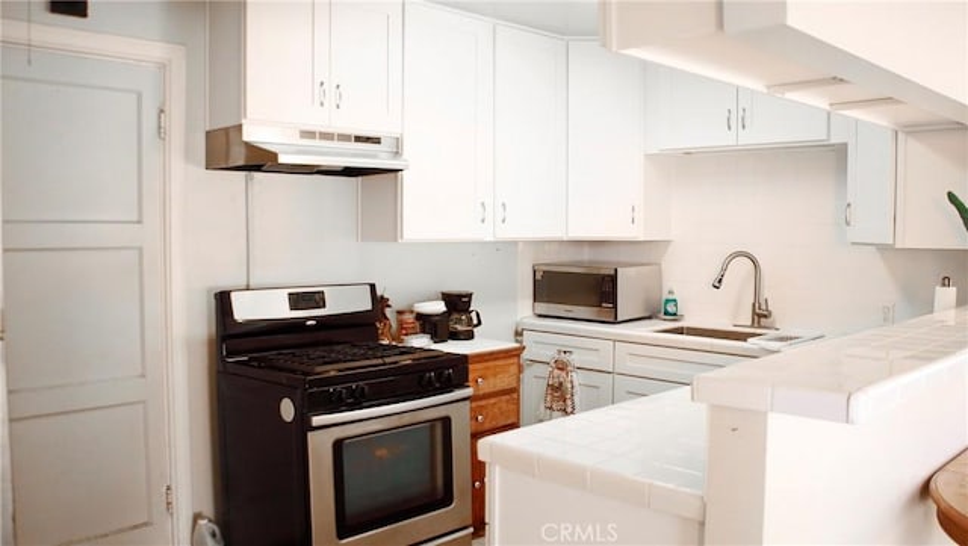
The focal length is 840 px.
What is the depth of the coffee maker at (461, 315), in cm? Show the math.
Edge pixels: (461, 290), (461, 340)
Real span ≈ 23.7 cm
Span in the image = 340 - 290 = 50 px
Depth = focal length · real span / span in the image = 840 · 23.7 / 50 = 398.2 cm
